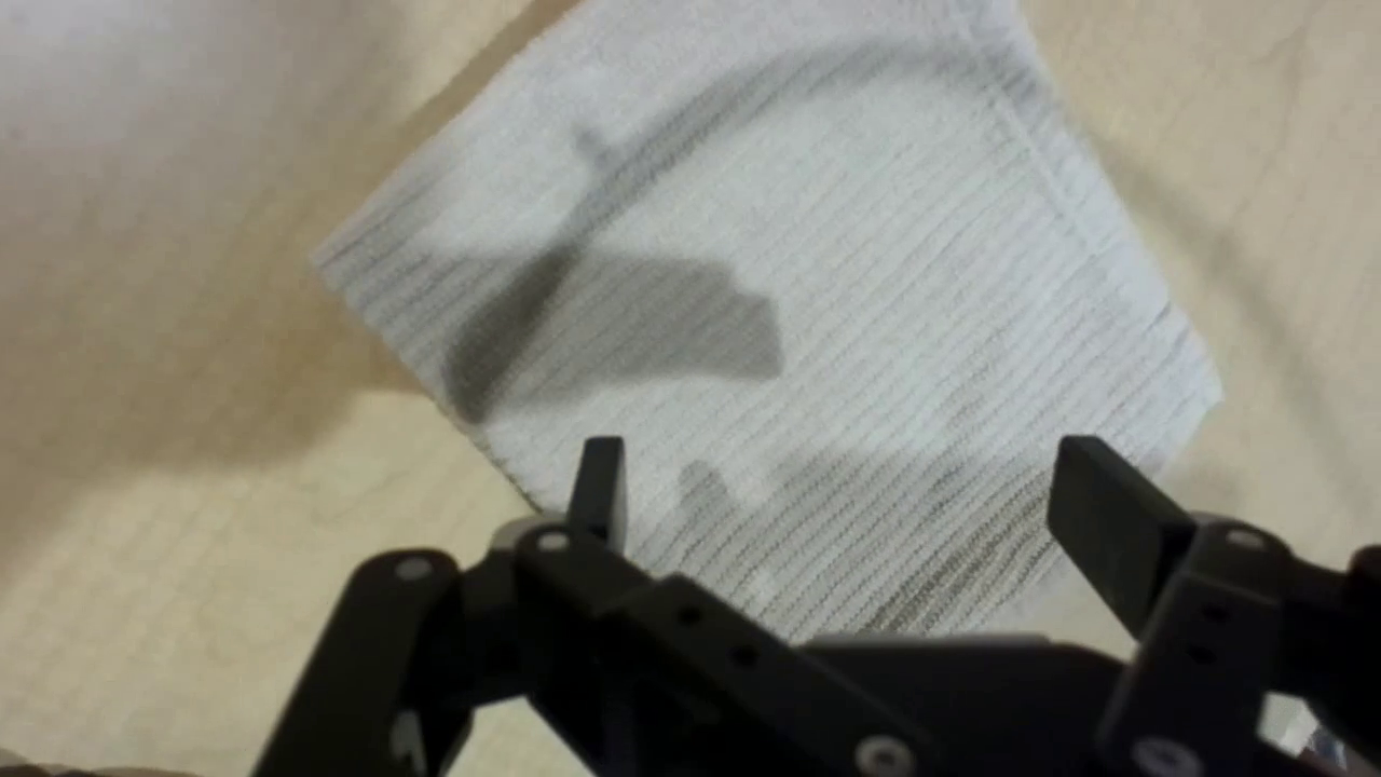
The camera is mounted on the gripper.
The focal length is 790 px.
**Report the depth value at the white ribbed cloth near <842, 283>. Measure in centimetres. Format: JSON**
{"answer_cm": 22.5}

